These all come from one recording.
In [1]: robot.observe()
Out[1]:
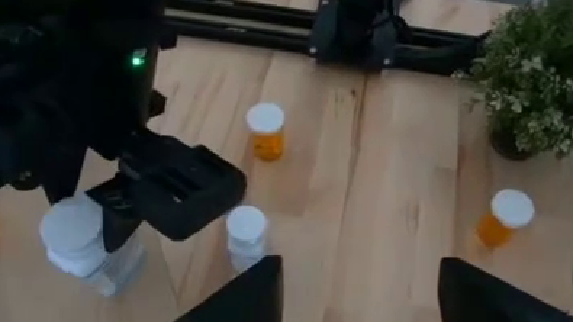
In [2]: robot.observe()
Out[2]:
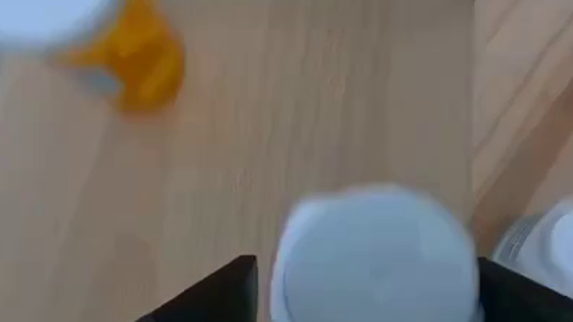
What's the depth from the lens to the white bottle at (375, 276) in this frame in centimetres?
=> I'd say 9.1 cm.
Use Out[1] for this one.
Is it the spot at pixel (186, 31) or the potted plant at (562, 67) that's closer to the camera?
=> That would be the potted plant at (562, 67).
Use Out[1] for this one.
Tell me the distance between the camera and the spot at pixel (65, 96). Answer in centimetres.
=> It's about 21.6 cm away.
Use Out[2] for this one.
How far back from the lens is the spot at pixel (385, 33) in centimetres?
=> Roughly 19.2 cm from the viewpoint.
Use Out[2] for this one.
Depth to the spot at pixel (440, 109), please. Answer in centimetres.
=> Depth: 18.3 cm.
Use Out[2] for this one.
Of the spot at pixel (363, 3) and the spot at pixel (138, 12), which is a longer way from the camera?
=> That would be the spot at pixel (363, 3).
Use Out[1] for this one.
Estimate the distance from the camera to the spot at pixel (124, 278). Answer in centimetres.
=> I'd estimate 36.2 cm.
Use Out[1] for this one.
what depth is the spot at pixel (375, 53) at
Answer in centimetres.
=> Approximately 67.7 cm.
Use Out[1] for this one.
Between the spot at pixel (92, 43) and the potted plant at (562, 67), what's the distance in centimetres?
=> Somewhere around 45.1 cm.
